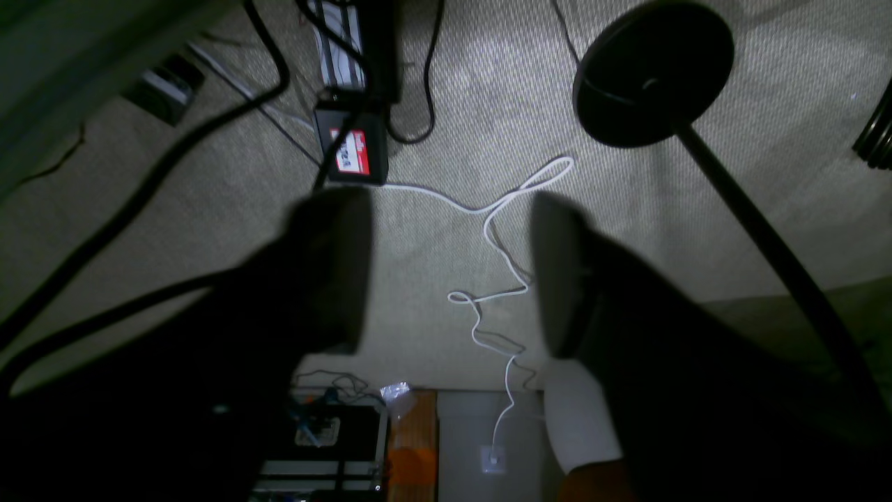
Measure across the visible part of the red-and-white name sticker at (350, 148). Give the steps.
Physical span ≈ 5.9 cm
Endpoints: (348, 134), (354, 173)
Apparent span = sqrt((354 - 348)^2 + (173 - 134)^2) = 39 px
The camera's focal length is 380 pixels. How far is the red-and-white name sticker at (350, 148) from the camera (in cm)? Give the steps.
Depth = focal length * physical span / apparent span = 380 * 5.9 / 39 = 57.5 cm
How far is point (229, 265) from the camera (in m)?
0.886
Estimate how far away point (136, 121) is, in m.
0.616
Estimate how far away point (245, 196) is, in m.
0.728
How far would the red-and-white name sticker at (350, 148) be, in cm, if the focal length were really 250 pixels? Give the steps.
Depth = focal length * physical span / apparent span = 250 * 5.9 / 39 = 37.8 cm
